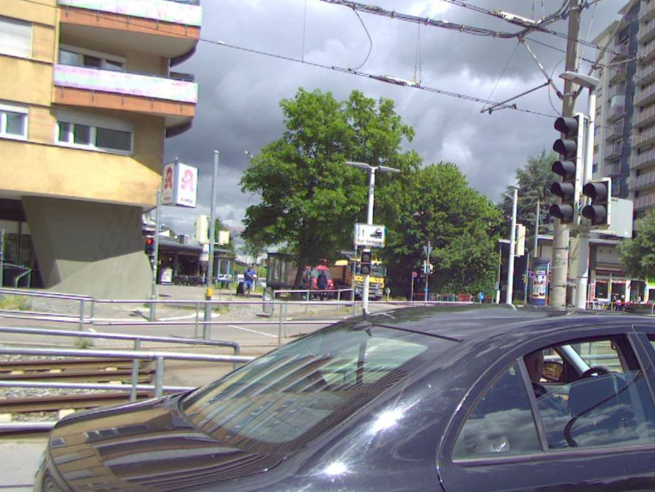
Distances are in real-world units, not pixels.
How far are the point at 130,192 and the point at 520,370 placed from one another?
2355 centimetres

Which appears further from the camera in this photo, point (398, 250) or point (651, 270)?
point (398, 250)

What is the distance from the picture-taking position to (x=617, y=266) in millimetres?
55296

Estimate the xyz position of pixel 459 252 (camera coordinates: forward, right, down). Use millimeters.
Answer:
(58869, 12935, 557)

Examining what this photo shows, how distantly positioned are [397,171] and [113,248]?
47.1 ft

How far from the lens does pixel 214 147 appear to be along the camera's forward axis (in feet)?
49.8

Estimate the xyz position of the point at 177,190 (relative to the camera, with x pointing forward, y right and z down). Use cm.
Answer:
(2456, -547, -196)

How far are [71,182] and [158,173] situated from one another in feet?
9.70

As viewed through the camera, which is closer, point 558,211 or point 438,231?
point 558,211

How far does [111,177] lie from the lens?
24.9m

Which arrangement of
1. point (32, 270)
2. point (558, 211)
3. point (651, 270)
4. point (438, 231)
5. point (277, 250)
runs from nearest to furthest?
point (558, 211) < point (32, 270) < point (277, 250) < point (651, 270) < point (438, 231)

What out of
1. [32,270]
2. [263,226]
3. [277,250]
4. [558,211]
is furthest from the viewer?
[277,250]

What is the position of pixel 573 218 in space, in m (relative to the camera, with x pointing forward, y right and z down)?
(7.63, 3.17, -0.36)

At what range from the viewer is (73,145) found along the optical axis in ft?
80.4

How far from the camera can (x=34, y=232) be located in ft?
83.8

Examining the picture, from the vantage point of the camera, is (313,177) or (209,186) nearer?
(209,186)

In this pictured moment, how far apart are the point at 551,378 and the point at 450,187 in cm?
6073

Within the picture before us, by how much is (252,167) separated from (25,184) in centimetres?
997

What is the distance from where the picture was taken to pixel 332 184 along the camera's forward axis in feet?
100

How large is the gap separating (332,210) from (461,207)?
36.8 meters

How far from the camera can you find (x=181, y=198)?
2472 centimetres

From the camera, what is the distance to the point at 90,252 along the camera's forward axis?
84.6 ft

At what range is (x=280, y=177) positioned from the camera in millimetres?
30659
